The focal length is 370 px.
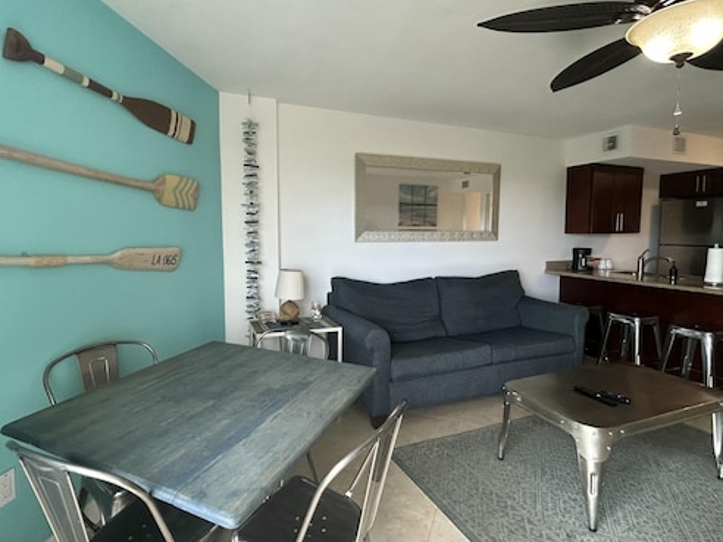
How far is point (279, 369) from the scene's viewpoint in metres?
1.61

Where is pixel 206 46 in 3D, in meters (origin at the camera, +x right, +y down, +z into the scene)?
(-0.88, -1.28, 2.01)

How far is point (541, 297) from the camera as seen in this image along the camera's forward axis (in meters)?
4.33

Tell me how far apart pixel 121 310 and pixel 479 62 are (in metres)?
2.46

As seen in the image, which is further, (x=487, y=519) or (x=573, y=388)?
(x=573, y=388)

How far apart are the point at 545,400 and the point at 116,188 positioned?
7.83ft

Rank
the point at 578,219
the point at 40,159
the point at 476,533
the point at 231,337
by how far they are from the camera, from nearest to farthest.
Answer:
the point at 40,159, the point at 476,533, the point at 231,337, the point at 578,219

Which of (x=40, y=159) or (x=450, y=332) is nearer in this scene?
(x=40, y=159)

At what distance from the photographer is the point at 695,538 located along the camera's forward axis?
1.70 m

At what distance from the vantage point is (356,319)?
106 inches

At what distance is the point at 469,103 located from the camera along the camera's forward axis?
3024 millimetres

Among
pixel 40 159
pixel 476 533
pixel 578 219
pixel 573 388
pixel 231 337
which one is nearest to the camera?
pixel 40 159

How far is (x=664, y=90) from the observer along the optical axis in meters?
2.77

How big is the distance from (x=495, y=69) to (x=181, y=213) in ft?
7.20

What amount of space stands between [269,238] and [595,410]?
235cm

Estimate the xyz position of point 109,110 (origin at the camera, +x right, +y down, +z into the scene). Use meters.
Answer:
(-1.19, -0.75, 1.65)

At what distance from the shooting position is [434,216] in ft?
11.9

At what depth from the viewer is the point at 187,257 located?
2303 mm

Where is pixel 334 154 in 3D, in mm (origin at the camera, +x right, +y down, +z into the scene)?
(-249, -1022, 3198)

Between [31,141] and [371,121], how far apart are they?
2.56 m

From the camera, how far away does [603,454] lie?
170 centimetres

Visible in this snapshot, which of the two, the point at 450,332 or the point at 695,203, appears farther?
the point at 695,203

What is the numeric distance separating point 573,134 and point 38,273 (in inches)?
183
